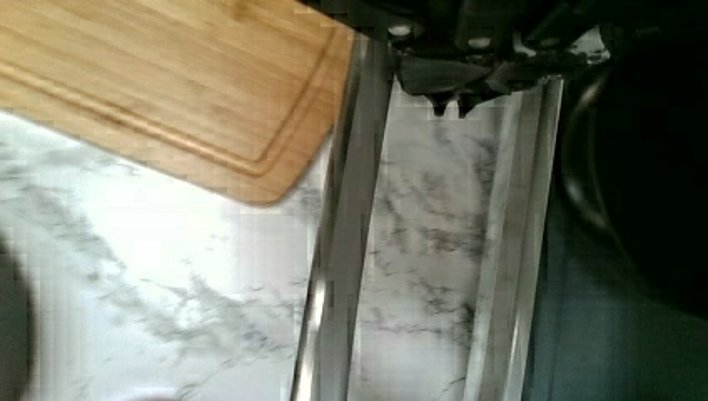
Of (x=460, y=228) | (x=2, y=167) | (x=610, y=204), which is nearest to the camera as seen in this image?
(x=610, y=204)

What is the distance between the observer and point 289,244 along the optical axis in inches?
12.54

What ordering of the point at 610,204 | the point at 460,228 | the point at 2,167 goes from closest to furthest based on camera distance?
the point at 610,204
the point at 2,167
the point at 460,228

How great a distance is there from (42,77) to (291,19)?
0.461ft

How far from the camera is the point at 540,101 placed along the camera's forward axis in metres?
0.312

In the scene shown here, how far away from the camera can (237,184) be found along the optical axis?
11.64 inches

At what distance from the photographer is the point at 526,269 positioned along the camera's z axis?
0.976 ft

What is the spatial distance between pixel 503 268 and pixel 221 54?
20.8cm

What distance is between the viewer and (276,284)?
314mm

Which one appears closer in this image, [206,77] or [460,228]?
[206,77]

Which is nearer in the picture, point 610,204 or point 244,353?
point 610,204

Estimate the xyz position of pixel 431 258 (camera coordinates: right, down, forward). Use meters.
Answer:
(0.046, 0.041, 0.337)

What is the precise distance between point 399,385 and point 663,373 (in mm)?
165

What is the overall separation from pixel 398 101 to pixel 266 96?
0.298 feet

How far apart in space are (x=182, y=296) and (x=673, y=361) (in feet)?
1.001

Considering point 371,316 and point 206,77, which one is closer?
point 206,77

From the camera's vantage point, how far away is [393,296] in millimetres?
328

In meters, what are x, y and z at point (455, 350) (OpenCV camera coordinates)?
(0.060, 0.099, 0.332)

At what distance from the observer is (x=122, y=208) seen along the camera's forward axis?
299 millimetres

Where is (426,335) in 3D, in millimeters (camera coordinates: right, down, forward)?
(41, 89, 329)

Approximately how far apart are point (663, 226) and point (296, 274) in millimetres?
206

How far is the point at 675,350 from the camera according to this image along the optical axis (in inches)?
12.83

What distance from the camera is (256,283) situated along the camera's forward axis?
31.2 centimetres
